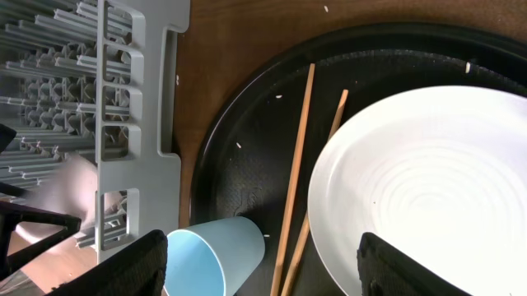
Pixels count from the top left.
To center the black tray at column 383, row 60 on the tool axis, the gripper moves 9.9 cm right and 4.6 cm up.
Projected onto the approach axis, the distance from the fingertips to the black tray at column 383, row 60 comes to 15.6 cm.
